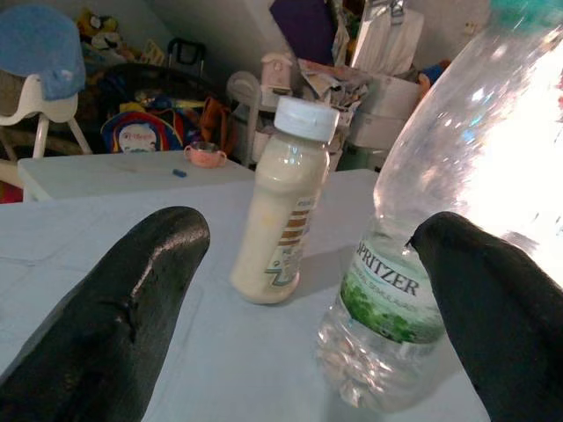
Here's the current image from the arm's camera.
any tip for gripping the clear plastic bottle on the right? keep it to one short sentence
Grip it gently around the body, since thin plastic can dent if squeezed too hard.
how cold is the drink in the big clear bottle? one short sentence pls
I can't tell its temperature from a photo.
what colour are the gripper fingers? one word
Black
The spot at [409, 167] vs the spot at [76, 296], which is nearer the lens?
spot at [76, 296]
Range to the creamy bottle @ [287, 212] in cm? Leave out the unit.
21.8
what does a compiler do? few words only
Translates source code into machine code
